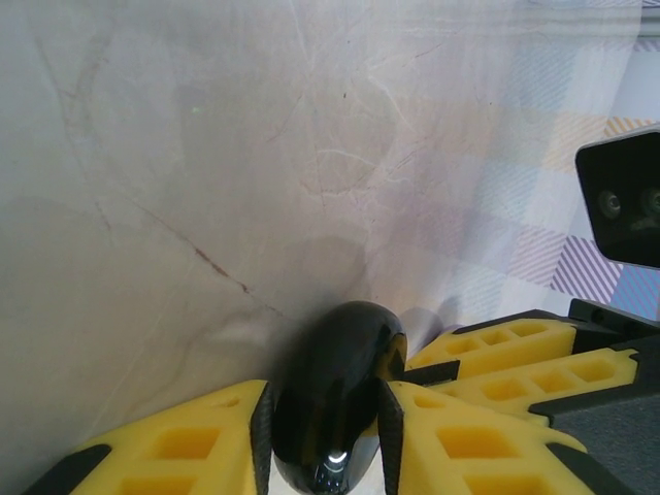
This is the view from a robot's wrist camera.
Which is closer to the camera if you compare the spot at pixel column 441, row 89 and the glossy black charging case at column 332, row 392? Answer in a sentence.
Answer: It looks like the glossy black charging case at column 332, row 392 is nearer.
Now find how far the spot at pixel column 307, row 337 is from the glossy black charging case at column 332, row 392. Answer in a sentence.
Answer: They're about 0.7 in apart.
Estimate how far the spot at pixel column 149, row 205 lies from the spot at pixel column 77, row 190 in the physical scene. Answer in a sentence.
Answer: The distance is about 0.4 in.
depth of the spot at pixel column 331, row 464
Answer in a sentence.
Answer: It's roughly 3.5 in from the lens.
From the camera, how far is the spot at pixel column 149, row 205? Tell me briefly.
Answer: 2.4 in or so.
distance camera the spot at pixel column 344, row 208
Answer in a sentence.
Answer: That's 4.0 in.
Tell me the distance from the viewpoint to the spot at pixel column 134, row 435. Tell me briefly.
Answer: 2.6 in or so.
